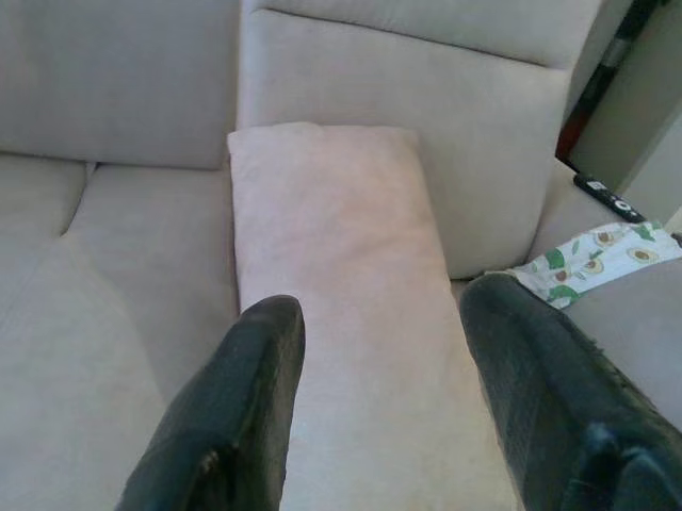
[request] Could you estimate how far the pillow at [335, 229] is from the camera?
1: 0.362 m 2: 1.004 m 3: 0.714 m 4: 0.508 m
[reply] 4
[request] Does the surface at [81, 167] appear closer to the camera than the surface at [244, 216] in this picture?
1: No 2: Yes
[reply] 1
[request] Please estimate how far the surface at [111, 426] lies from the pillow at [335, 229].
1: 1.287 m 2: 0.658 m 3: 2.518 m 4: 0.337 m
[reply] 4
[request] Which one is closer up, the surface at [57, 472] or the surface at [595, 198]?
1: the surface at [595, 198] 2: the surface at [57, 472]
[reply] 2
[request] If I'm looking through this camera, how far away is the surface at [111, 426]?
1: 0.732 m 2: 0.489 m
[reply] 2
